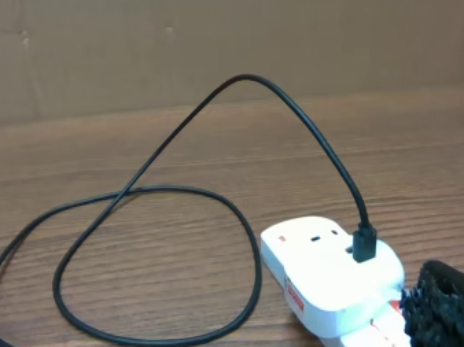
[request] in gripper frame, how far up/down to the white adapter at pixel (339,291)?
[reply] 13 cm down
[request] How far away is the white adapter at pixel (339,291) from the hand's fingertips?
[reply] 19 cm
